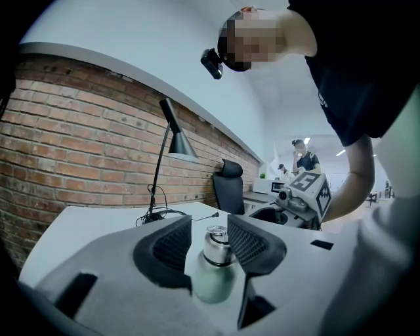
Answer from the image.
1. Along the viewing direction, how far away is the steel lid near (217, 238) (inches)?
It's 5 inches away.
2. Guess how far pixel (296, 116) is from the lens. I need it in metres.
It's roughly 2.06 metres from the lens.
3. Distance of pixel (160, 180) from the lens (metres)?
0.56 metres from the camera.
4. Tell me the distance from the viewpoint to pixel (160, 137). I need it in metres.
The camera is 0.56 metres from pixel (160, 137).
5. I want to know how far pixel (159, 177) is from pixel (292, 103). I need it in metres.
Close to 3.51 metres.
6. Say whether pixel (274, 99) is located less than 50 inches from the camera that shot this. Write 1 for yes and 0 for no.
0
